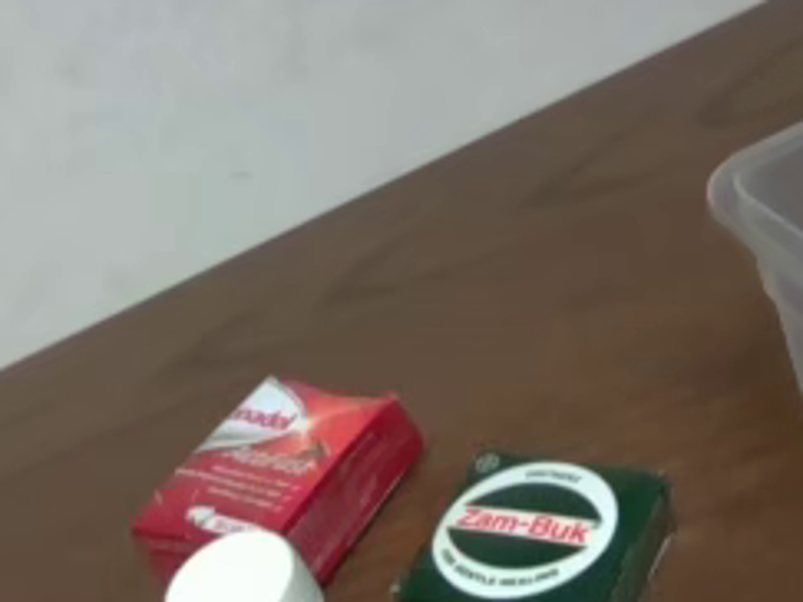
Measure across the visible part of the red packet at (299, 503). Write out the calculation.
True size ≈ 6.9 cm
Edge pixels: (210, 438), (356, 546)
Apparent size = √((356 - 210)² + (546 - 438)²) = 182 px
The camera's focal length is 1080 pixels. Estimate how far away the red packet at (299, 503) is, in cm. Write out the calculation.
Distance from the camera = focal length × true size / apparent size = 1080 × 6.9 / 182 = 40.9 cm
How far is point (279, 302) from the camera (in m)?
0.573
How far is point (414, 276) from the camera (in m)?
0.534
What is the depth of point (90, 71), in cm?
58.9
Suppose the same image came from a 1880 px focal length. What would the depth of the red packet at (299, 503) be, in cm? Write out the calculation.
Distance from the camera = focal length × true size / apparent size = 1880 × 6.9 / 182 = 71.3 cm
